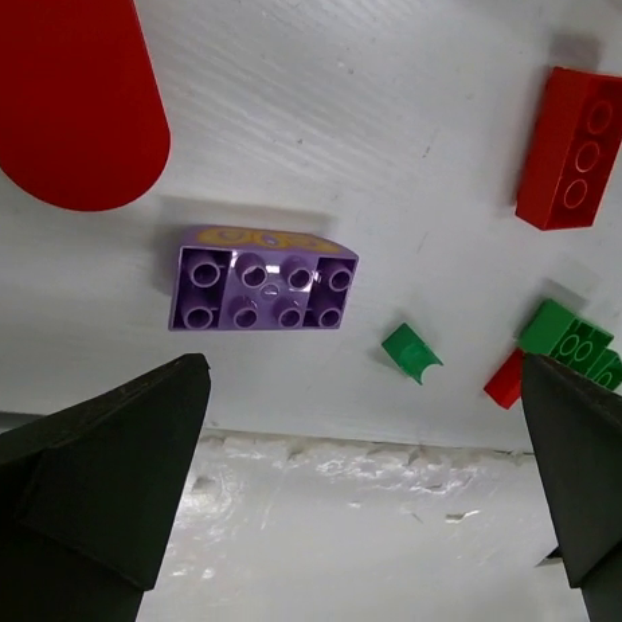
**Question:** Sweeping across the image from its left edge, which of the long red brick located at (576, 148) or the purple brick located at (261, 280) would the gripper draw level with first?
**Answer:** The purple brick.

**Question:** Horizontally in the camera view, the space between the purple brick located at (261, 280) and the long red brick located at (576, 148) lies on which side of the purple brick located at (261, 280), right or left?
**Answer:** Right.

